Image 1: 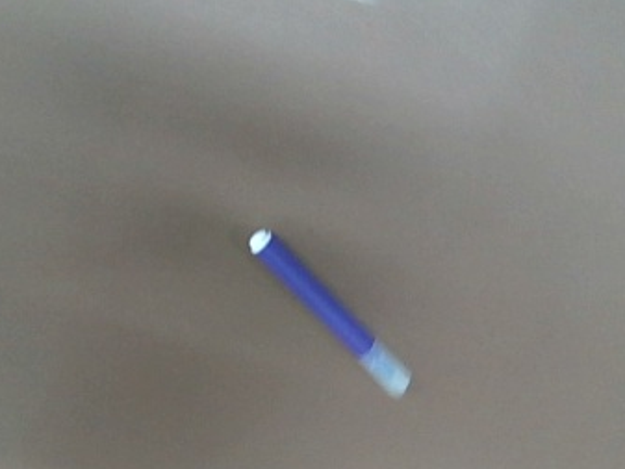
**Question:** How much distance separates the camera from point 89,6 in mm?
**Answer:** 362

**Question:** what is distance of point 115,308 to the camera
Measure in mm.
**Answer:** 419

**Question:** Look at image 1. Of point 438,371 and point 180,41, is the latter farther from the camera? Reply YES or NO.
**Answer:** NO

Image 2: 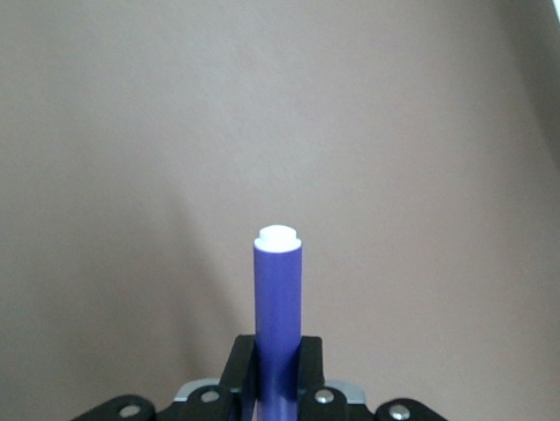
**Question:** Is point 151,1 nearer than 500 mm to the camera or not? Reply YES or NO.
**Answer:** YES

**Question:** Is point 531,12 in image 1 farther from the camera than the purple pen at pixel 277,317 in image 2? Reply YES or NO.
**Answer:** YES

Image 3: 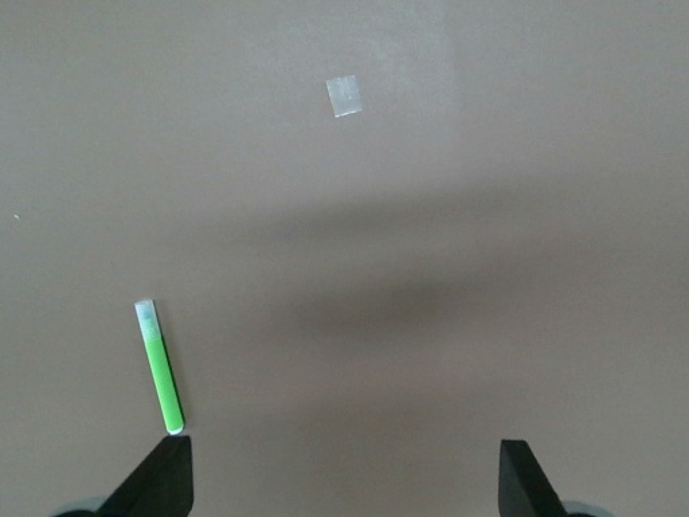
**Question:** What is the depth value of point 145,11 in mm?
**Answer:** 418

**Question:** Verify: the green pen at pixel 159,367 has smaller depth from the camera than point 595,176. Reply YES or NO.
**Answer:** NO

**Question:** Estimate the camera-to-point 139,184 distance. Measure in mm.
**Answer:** 454

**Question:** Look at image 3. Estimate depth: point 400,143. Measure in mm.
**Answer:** 430

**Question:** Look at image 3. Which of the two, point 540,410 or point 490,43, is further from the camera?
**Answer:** point 540,410

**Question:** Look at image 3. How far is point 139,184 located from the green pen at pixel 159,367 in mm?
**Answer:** 168

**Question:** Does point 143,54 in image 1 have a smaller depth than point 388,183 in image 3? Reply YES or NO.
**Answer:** YES

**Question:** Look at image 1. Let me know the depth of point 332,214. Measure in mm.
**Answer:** 406

